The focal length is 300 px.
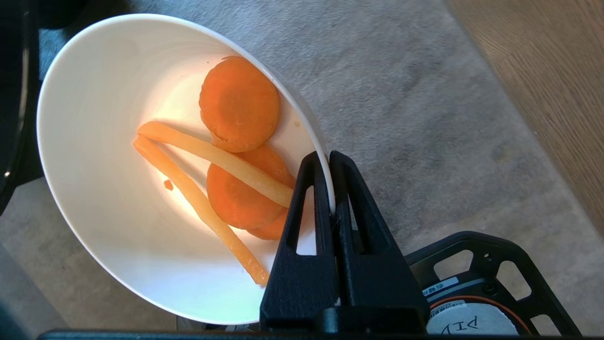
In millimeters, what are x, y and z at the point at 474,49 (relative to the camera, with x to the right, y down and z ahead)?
(386, -278, 679)

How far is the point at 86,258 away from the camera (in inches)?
36.73

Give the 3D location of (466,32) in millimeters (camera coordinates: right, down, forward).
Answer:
(365, -313, 673)

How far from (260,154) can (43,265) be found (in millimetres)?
1206

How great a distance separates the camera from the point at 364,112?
2.436 ft

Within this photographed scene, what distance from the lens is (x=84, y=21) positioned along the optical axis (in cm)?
75.4

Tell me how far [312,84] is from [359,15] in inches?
7.44

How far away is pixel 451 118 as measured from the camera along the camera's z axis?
2.351 feet

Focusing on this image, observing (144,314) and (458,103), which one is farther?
(144,314)

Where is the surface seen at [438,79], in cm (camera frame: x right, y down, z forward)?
(31.2, -21.8, 70.3)

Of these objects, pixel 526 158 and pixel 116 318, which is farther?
pixel 116 318

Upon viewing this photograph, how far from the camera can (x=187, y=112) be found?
0.15 metres

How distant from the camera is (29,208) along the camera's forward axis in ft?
3.08

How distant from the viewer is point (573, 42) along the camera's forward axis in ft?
2.12

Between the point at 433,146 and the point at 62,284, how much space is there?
1.20 meters

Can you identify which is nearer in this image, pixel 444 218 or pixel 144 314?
pixel 444 218

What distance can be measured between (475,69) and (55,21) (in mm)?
1037

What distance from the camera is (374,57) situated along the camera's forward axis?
71.2 cm

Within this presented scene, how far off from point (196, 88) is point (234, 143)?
1.57 inches

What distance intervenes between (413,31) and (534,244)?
1.968 feet

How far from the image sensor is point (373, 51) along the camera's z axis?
709 mm
